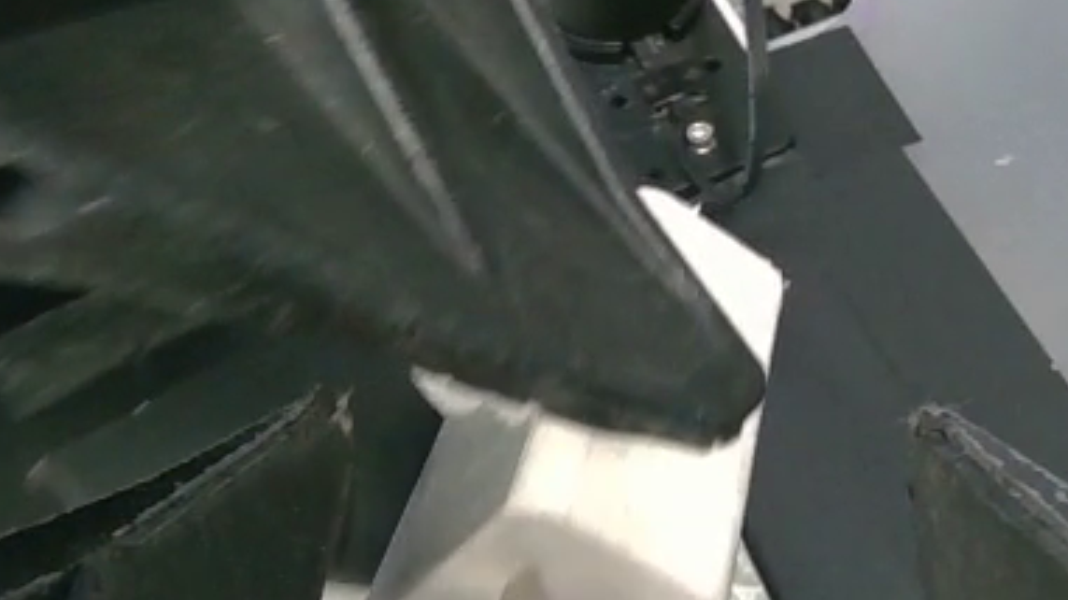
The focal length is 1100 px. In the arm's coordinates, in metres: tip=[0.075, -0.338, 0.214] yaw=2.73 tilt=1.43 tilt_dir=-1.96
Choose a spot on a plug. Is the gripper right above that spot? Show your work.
Plug: pixel (584, 514)
Spot straight below the gripper: (625, 428)
Offset right in the image ≈ 0.001 m
Offset up in the image ≈ -0.022 m
Image right, in the arm's axes = (cos(yaw), sin(yaw)) = (cos(2.73), sin(2.73)) = (-0.916, 0.400)
Image up, in the arm's axes = (-sin(yaw), cos(yaw)) = (-0.400, -0.916)
Move = offset right * image right + offset up * image up = 0.001 * (-0.916, 0.400) + (-0.022) * (-0.400, -0.916) = (0.008, 0.021) m
Target = tip + move = (0.075, -0.338) + (0.008, 0.021) = (0.083, -0.317) m
Length of the move = sqrt(0.008^2 + 0.021^2) = 0.022 m
Lined up (within 0.02 m)? 0.022 >= 0.02, so no
